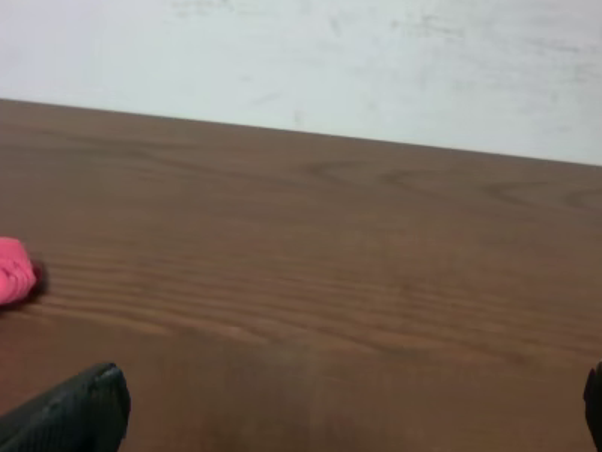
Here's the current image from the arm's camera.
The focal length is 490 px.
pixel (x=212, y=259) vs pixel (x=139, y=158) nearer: Pixel (x=212, y=259).
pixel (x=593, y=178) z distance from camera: 21.9 inches.
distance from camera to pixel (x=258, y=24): 21.7 inches.
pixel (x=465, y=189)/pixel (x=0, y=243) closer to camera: Pixel (x=0, y=243).
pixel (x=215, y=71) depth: 23.0 inches.
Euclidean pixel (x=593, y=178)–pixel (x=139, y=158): 20.6 inches.
